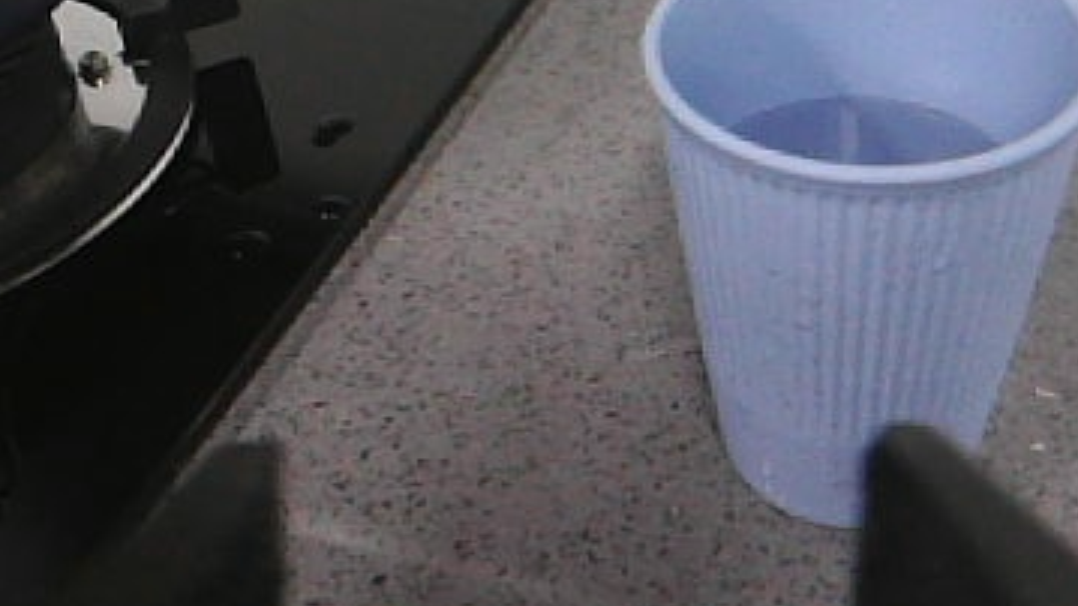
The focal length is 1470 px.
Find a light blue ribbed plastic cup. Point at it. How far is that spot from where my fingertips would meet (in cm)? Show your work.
Where the fingertips would meet: pixel (592, 538), depth ≈ 11.7 cm
Light blue ribbed plastic cup: pixel (878, 94), depth ≈ 31.3 cm
Ahead = object depth − fingertip depth = 31.3 − 11.7 = 19.6 cm
Right of the fingertips ≈ 6.2 cm
Down from the fingertips ≈ -4.1 cm
Total distance = √(ahead² + right² + down²) = √(19.6² + 6.2² + (-4.1)²) = 21.0 cm
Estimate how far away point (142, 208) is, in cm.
40.5
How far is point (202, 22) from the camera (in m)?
0.457
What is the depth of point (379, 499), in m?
0.327
